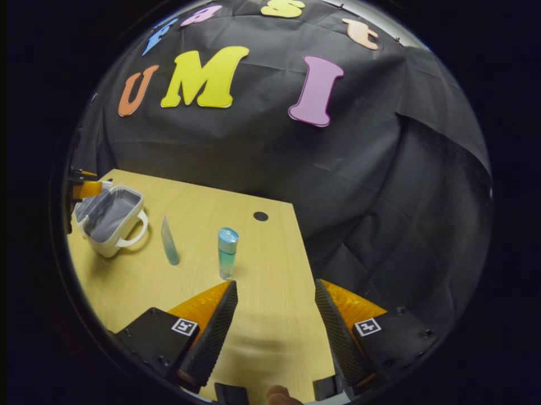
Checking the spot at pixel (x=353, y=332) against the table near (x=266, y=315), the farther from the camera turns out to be the table near (x=266, y=315).
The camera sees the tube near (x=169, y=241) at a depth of thirty-three centimetres.
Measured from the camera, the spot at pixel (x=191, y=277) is thirty-five centimetres away.
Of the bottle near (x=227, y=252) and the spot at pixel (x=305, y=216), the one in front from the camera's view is the bottle near (x=227, y=252).
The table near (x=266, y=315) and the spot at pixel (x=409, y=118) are ninety-seven centimetres apart.
